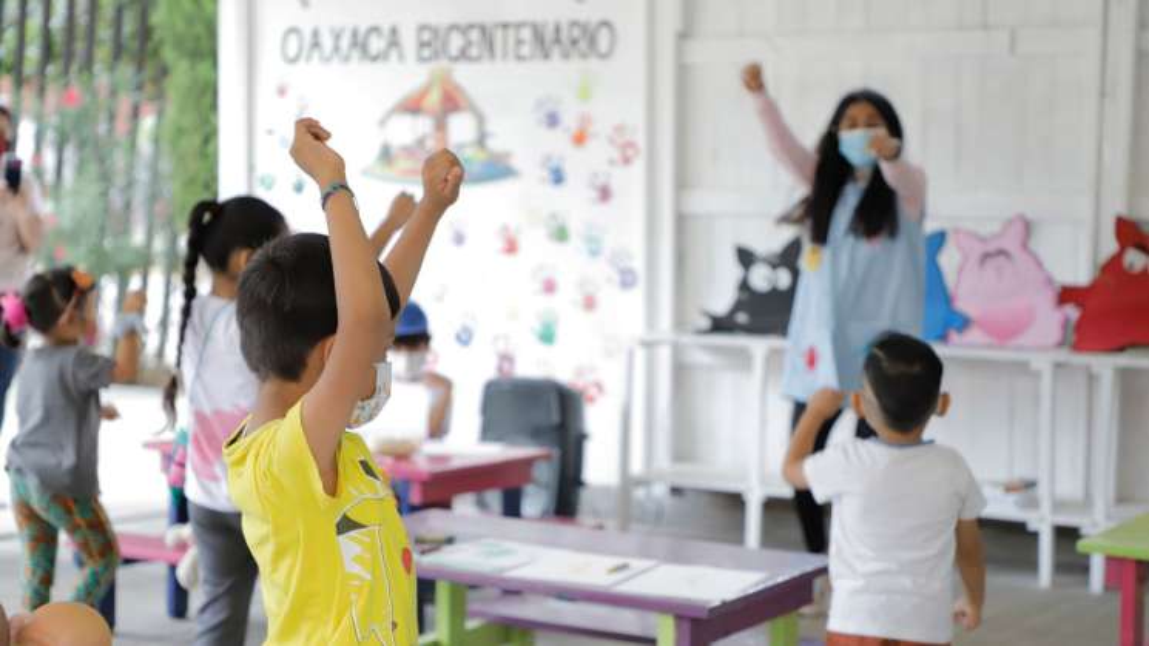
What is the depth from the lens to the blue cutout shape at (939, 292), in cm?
586.3
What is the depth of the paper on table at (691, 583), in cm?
340.6
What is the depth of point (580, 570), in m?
3.518
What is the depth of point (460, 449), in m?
4.980
